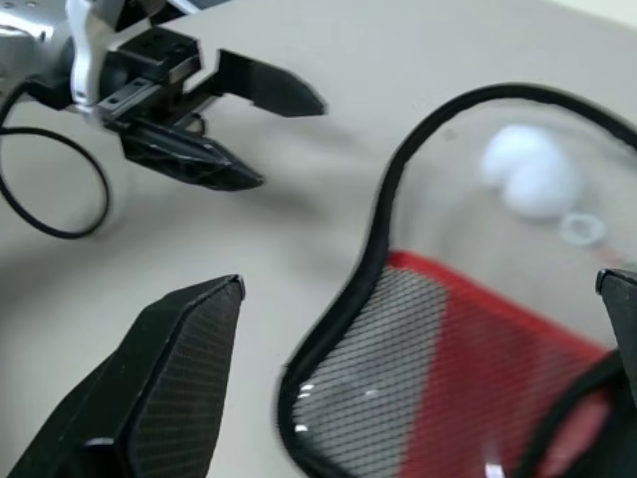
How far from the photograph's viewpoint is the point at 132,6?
278 mm

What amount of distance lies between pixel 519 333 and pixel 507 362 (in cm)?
1.6

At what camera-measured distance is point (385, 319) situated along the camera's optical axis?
266mm

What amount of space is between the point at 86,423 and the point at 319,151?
355mm

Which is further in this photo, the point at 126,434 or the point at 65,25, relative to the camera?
the point at 65,25

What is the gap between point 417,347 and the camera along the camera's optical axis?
0.26m

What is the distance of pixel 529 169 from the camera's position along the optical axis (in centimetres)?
33.4

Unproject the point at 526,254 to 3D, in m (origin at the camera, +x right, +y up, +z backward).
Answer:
(0.129, -0.009, -0.330)

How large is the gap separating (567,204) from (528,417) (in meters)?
0.16

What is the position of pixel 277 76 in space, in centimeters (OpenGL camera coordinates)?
(-2.5, 10.0, -33.9)

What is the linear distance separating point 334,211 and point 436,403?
159 millimetres

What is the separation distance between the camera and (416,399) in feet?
0.80

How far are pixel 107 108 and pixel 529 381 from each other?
254 mm

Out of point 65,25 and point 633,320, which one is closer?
point 633,320

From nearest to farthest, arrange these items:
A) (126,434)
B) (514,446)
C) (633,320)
1. (126,434)
2. (633,320)
3. (514,446)

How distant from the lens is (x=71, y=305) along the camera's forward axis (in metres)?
0.34

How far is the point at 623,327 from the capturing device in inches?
3.59

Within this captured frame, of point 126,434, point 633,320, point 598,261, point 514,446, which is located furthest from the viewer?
point 598,261

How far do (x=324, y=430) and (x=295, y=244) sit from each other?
0.452ft

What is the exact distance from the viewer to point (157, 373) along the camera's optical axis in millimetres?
69

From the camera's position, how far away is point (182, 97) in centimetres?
33.4

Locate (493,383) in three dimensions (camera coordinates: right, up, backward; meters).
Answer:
(0.080, -0.066, -0.244)
